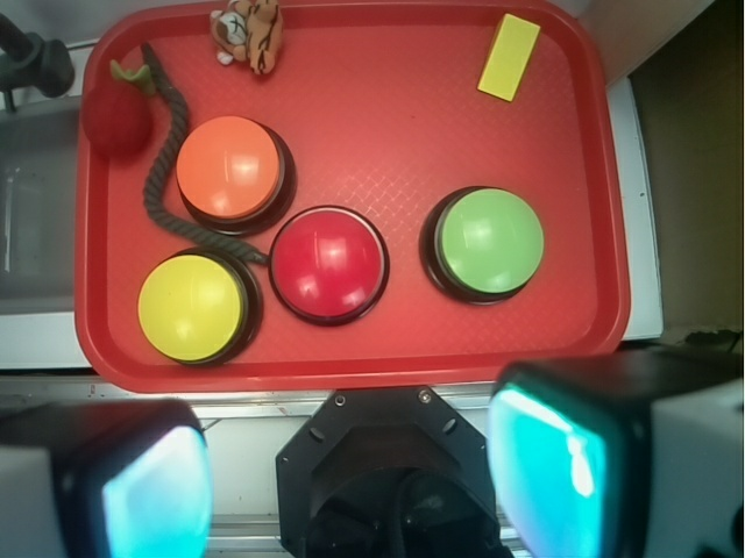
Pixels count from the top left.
If the arm was aimed at the green button @ column 487, row 243 but stopped at the orange button @ column 231, row 171, on which side of its target did it miss, left or right?
left
From which side should air be blown at the green button @ column 487, row 243 to move it toward the photo's middle, right or left?
right
The yellow button @ column 192, row 307 would fall on which page of a book spread, right or left, if the image is printed as-is?
left
Tap the red button @ column 328, row 262 on its left side, camera view. Does the red button @ column 328, row 262 end up farther or closer, relative to the yellow button @ column 192, row 307?
farther
Which is nearer to bumping into the top border of the picture: the orange button @ column 231, row 171 or the yellow button @ column 192, row 307?
the orange button
